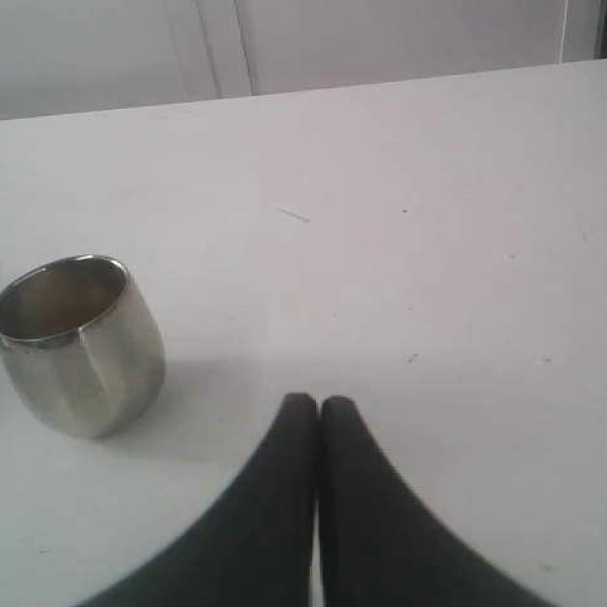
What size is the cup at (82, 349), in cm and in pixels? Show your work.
True size: about 9.5 cm
Edge pixels: (40, 265), (120, 426)
Size in the image = sqrt((120 - 40)^2 + (426 - 265)^2) = 180 px
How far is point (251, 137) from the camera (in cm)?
63.5
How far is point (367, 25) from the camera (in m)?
1.08
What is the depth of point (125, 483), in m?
0.31
